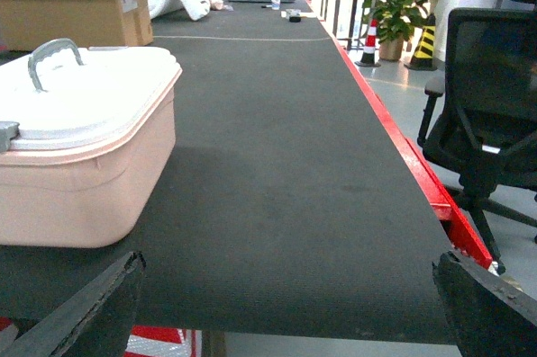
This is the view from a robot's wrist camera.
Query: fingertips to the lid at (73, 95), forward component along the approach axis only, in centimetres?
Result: 30.8
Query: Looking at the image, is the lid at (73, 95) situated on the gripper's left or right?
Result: left
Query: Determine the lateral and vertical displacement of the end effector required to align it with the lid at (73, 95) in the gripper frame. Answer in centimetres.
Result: left by 20.9, then down by 4.7
